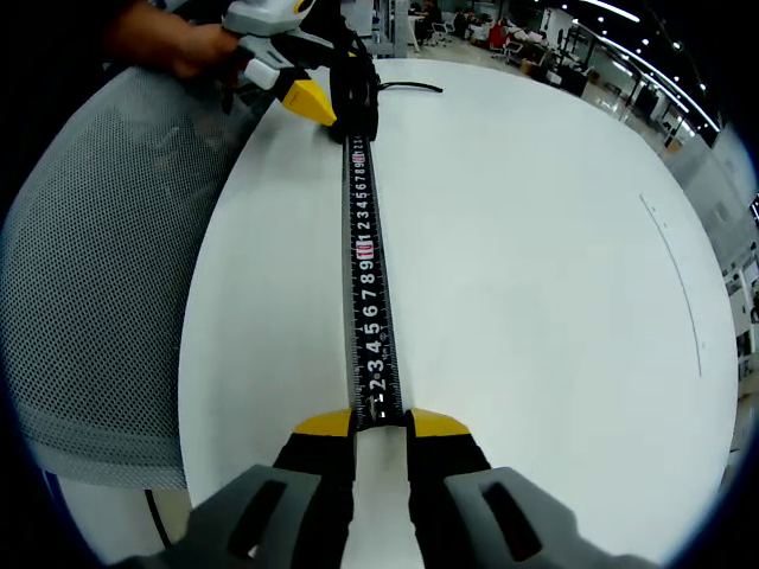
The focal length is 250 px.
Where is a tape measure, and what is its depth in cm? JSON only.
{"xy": [377, 403], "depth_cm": 11.2}
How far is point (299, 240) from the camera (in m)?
0.173
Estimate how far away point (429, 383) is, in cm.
13.3
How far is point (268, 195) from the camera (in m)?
0.195
